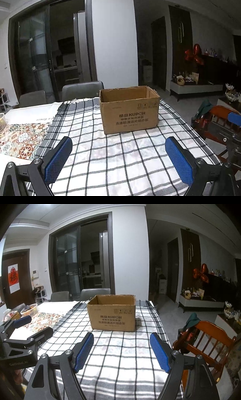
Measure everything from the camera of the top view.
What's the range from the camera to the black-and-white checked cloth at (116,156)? About 0.347 m.
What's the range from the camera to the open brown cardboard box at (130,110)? About 0.421 m.
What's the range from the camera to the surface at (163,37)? About 2.576 m.
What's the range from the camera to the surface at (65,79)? About 3.337 m.
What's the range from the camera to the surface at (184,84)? About 2.215 m.
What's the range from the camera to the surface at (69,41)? About 3.100 m.
